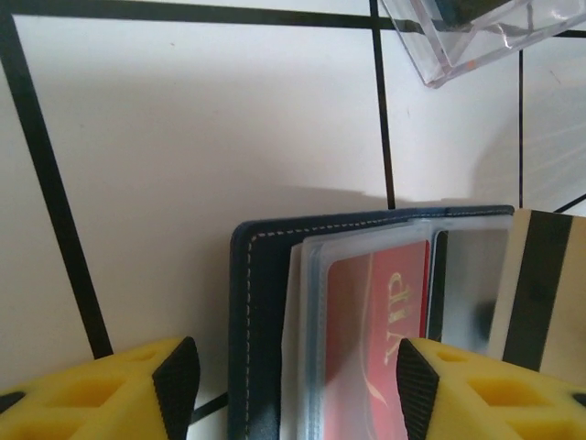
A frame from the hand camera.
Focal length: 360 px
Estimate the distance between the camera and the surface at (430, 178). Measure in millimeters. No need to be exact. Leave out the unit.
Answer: 143
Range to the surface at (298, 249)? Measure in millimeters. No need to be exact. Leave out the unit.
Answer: 91
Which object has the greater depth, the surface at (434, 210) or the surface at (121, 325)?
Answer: surface at (434, 210)
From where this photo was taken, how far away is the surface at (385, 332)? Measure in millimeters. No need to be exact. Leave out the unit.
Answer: 113
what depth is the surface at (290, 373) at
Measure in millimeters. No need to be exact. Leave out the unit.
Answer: 93
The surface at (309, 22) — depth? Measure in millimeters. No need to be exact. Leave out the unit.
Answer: 103
